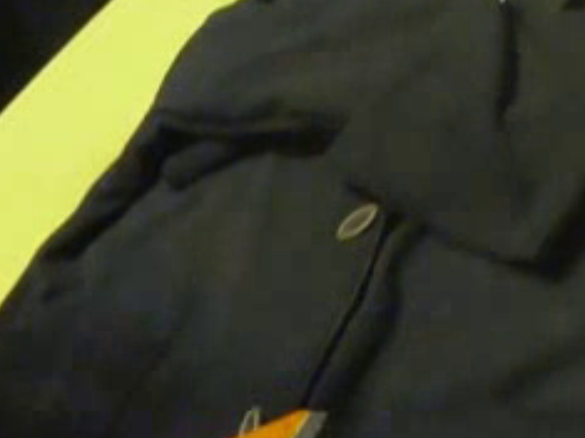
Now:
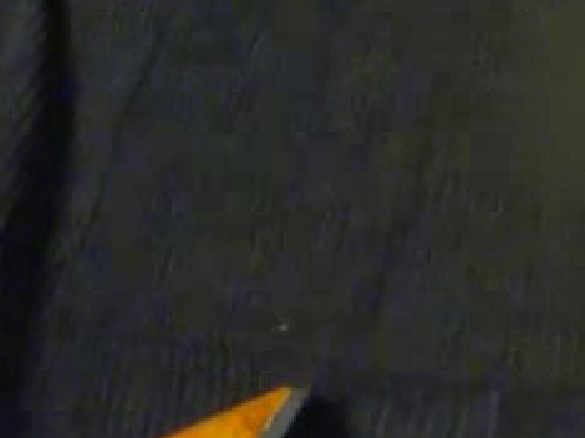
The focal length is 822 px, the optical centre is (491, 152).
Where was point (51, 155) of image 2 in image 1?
out of view
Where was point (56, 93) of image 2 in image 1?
out of view
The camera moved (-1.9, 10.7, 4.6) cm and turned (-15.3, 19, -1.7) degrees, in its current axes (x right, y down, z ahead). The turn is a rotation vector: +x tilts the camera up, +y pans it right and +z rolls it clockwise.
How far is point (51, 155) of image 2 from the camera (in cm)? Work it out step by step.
In image 1: out of view, so can't triangulate
Depth ≈ 16.4 cm
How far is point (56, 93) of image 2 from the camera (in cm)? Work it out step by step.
In image 1: out of view, so can't triangulate
Depth ≈ 17.4 cm
